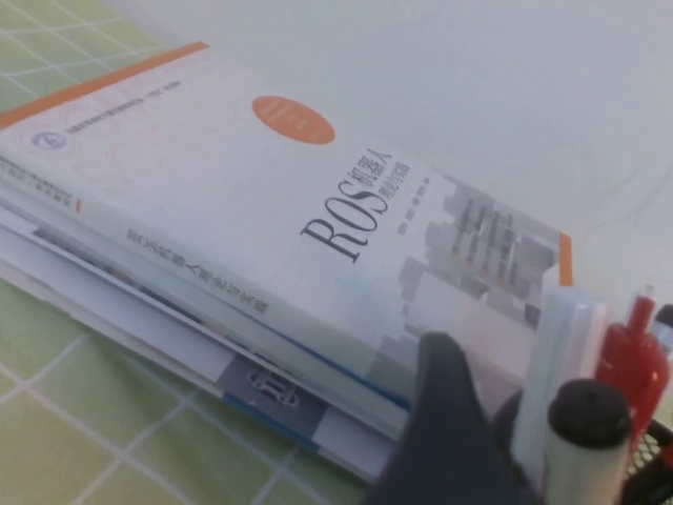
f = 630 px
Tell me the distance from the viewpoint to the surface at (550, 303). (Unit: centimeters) About 15.1 centimeters.
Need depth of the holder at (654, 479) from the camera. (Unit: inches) 7.4 inches.
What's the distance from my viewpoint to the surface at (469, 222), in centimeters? About 35.3 centimeters.
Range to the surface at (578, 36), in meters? Close to 0.419 meters.
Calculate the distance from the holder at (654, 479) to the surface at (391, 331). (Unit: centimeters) That's roughly 10.2 centimeters.
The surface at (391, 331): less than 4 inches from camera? nope
